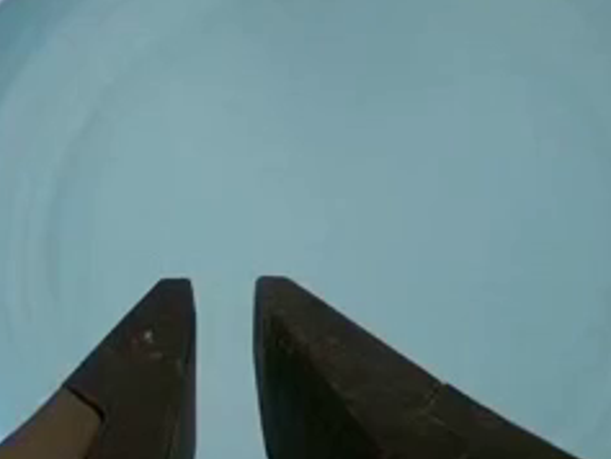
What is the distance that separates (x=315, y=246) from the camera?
254mm

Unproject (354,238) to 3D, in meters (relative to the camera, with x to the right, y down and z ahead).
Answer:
(0.013, 0.002, 0.254)

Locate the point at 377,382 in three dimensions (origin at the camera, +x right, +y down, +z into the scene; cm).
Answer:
(0.6, 1.3, 7.7)

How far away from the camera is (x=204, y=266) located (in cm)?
25.4

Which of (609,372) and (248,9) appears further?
(248,9)

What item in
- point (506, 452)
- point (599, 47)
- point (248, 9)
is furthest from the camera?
point (248, 9)

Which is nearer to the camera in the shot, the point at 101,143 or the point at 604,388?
the point at 604,388

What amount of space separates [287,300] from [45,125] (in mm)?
199

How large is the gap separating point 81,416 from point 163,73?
0.23 meters

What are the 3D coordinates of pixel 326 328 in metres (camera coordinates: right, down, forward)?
(0.002, 0.010, 0.090)

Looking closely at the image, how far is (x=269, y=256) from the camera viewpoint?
0.25 metres

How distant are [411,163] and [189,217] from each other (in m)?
0.07

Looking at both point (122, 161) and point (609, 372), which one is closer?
point (609, 372)

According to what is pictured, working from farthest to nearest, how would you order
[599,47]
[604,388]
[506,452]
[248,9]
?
[248,9], [599,47], [604,388], [506,452]

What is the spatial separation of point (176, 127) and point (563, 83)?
0.12m

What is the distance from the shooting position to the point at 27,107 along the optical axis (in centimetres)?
27.0

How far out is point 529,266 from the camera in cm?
24.4

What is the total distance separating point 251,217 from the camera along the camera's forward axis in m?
0.26

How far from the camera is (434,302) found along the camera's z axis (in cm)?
24.3

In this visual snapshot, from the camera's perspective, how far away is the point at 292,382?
0.288 ft

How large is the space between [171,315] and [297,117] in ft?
0.61

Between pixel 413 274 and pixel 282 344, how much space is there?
0.528 feet

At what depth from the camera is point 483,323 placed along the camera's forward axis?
23.9 centimetres
